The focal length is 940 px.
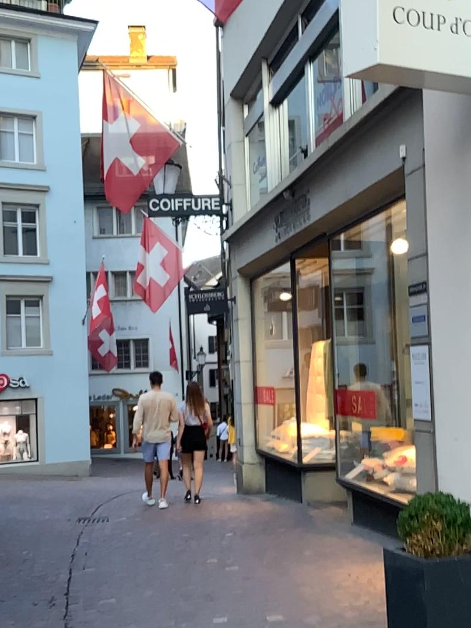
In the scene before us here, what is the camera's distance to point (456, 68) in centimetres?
324

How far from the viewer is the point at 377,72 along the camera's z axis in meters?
3.19

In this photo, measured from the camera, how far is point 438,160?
3853 mm

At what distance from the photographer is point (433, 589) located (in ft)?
10.9

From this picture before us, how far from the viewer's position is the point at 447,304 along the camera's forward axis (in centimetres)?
382

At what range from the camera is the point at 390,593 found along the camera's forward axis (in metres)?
3.45
